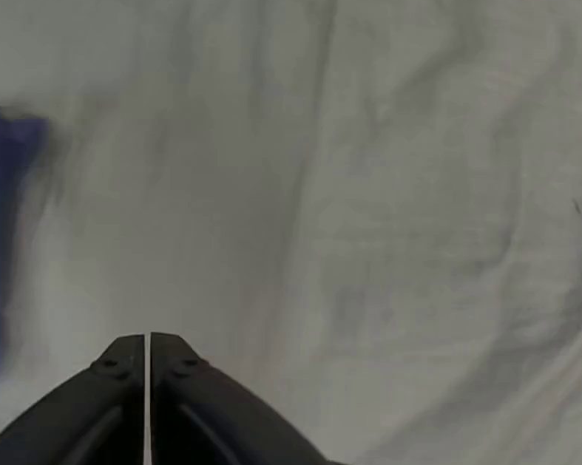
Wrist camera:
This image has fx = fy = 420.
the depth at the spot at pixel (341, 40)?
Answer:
The depth is 19.9 centimetres.
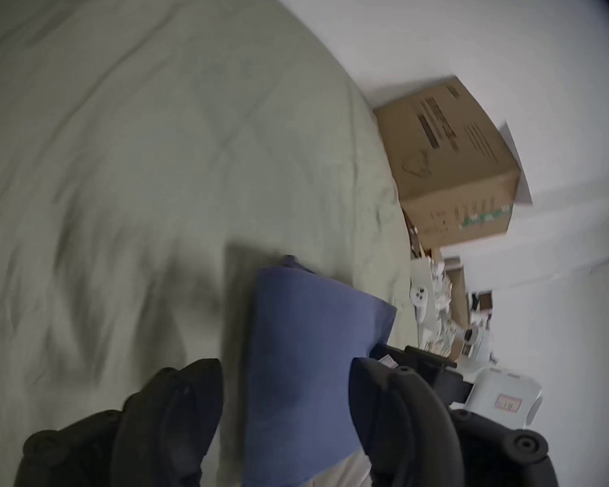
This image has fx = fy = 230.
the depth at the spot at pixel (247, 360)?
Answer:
The depth is 14.7 centimetres.
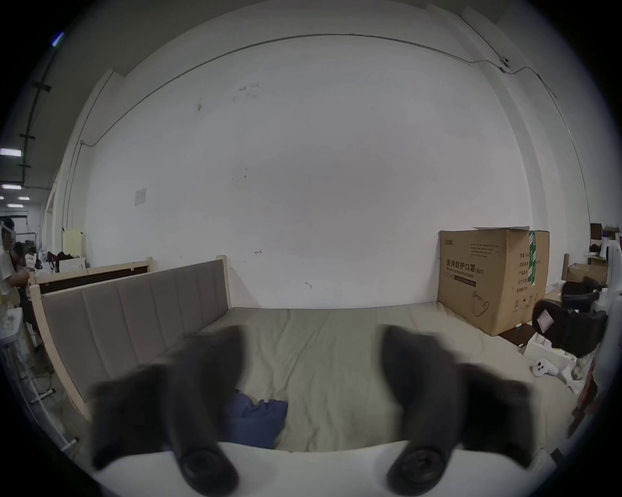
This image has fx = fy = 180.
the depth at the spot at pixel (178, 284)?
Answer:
The depth is 73.0 centimetres.
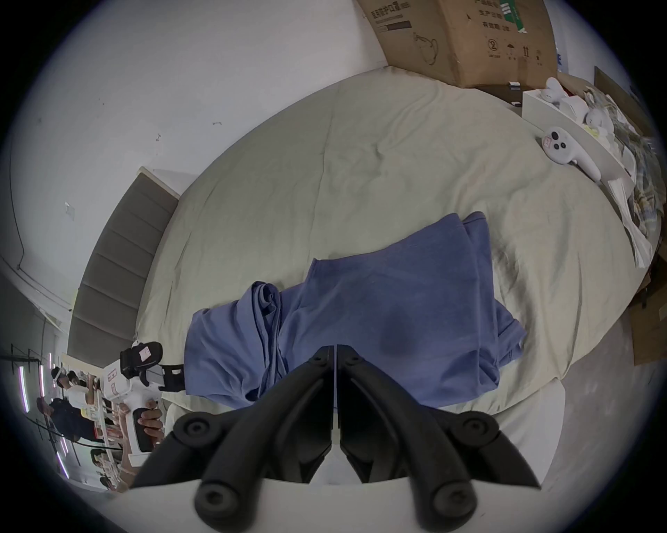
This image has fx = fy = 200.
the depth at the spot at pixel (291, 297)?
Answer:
The depth is 23.4 centimetres.
